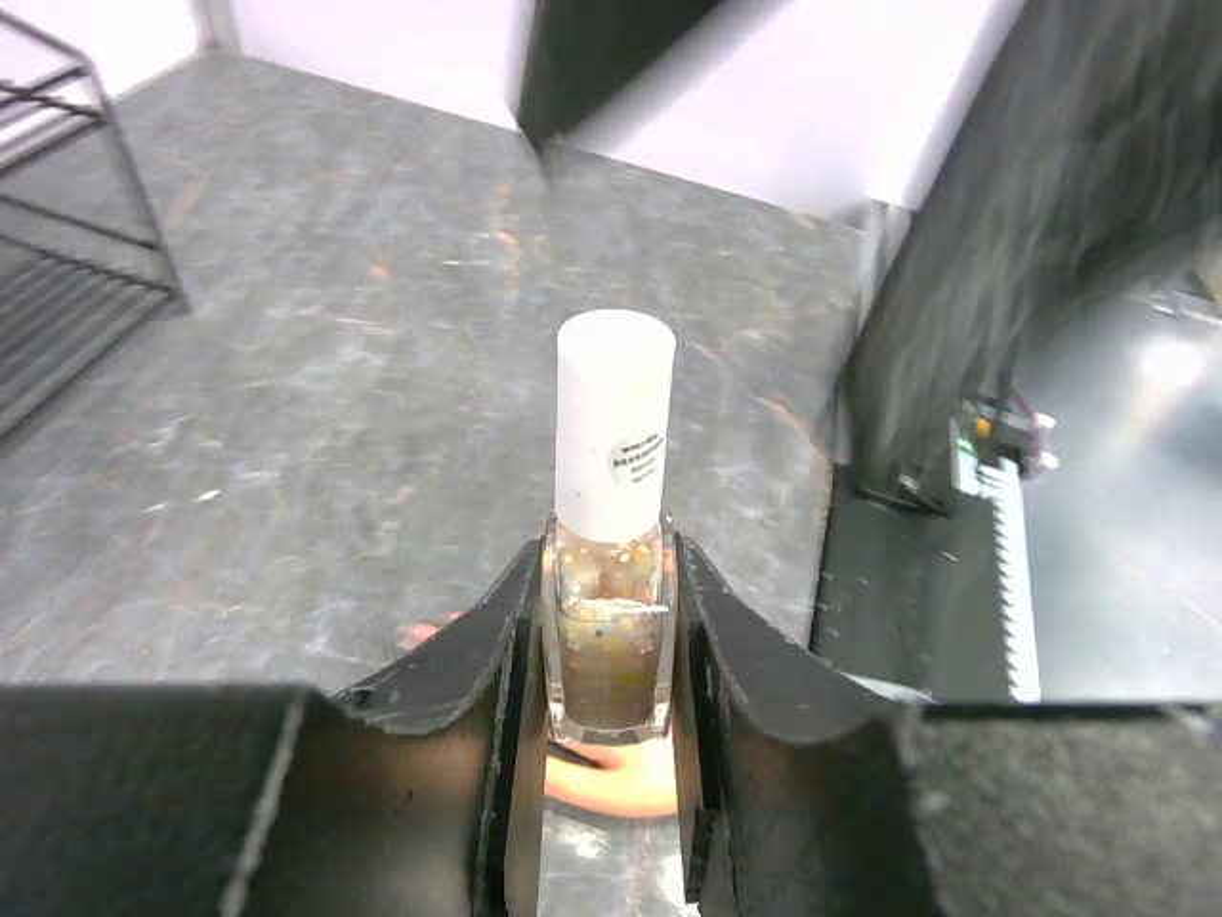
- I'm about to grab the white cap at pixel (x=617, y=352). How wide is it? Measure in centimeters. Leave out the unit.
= 1.5
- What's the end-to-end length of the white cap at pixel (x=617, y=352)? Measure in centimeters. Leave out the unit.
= 3.3
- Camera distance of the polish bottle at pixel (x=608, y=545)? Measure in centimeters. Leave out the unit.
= 11.1
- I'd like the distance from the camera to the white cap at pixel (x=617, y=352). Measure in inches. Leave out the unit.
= 3.8
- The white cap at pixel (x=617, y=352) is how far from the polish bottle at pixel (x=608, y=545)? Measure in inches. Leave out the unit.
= 1.2
